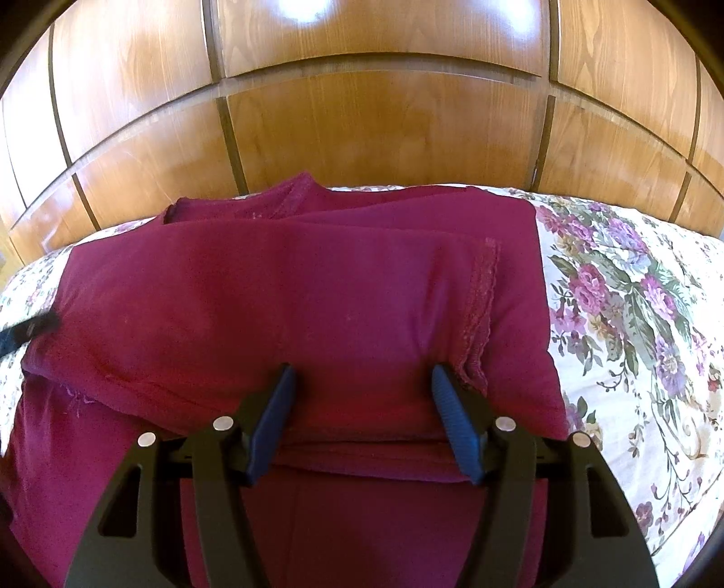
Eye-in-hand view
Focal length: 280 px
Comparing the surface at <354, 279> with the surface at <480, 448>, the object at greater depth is the surface at <354, 279>.
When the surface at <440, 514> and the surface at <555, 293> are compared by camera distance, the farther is the surface at <555, 293>.
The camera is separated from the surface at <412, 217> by 15.2 cm.
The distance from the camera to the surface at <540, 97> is 20.7 cm.
